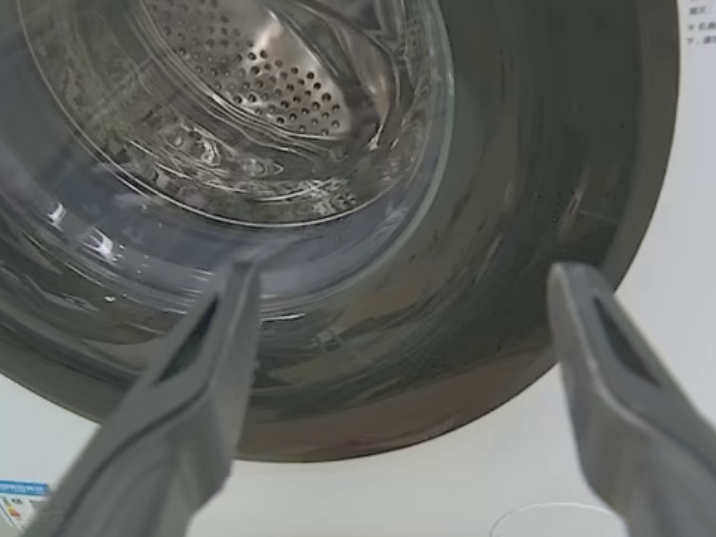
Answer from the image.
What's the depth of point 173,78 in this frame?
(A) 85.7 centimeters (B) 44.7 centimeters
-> (B)
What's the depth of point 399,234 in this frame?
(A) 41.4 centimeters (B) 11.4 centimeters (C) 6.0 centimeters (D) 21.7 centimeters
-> (A)
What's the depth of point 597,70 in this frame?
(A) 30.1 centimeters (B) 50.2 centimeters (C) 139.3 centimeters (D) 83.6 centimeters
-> (A)
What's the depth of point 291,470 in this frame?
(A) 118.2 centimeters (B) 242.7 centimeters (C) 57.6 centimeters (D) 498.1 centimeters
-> (C)
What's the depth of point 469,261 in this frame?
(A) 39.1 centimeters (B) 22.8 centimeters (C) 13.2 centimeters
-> (A)
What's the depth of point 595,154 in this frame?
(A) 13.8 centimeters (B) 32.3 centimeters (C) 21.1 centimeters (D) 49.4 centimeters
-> (B)
